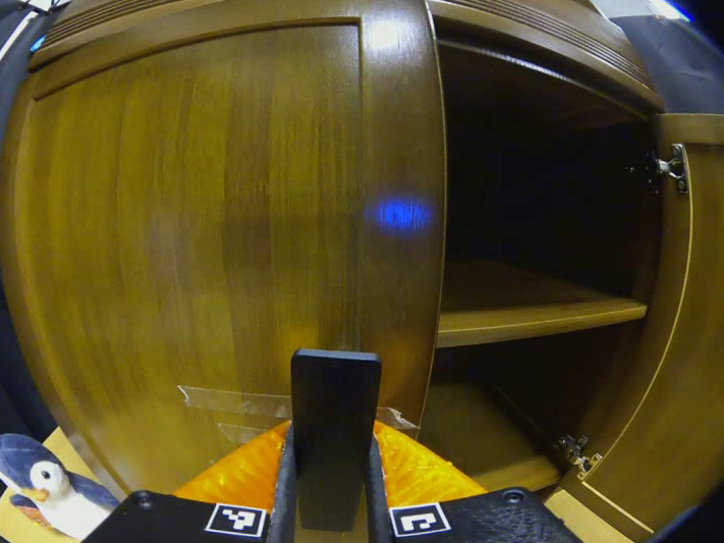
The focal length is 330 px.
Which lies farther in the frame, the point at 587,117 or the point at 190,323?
the point at 587,117

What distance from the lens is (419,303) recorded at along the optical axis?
0.131m

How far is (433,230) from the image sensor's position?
123mm

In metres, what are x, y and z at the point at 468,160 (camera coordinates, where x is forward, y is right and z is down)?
(0.429, 0.156, -0.182)

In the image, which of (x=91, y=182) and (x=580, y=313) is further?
(x=580, y=313)

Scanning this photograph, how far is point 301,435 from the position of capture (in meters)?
0.108

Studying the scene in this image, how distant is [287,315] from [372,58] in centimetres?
12.5

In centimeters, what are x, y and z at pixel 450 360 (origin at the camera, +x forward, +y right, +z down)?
(55.1, 16.1, 17.9)

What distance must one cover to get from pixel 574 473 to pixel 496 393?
24.6 centimetres

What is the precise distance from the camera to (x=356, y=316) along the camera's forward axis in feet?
0.431

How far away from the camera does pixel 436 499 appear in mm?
68

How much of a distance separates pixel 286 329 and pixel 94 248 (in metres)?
0.101

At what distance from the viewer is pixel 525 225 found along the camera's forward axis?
422 millimetres

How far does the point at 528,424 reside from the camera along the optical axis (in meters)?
0.393

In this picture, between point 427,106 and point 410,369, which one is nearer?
point 427,106

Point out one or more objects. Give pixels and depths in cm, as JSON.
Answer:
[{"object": "black handle", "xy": [332, 435], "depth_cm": 10.7}]

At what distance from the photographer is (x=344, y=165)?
0.381 feet
